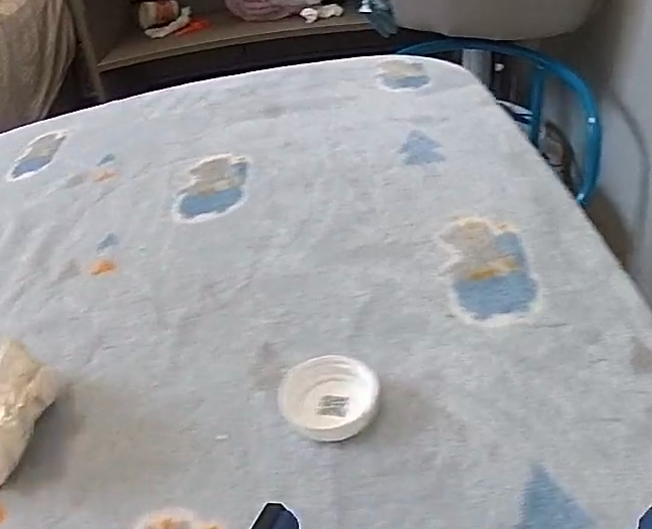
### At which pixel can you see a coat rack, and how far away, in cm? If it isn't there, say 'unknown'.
unknown

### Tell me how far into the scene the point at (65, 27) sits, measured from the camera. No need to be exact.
142 centimetres

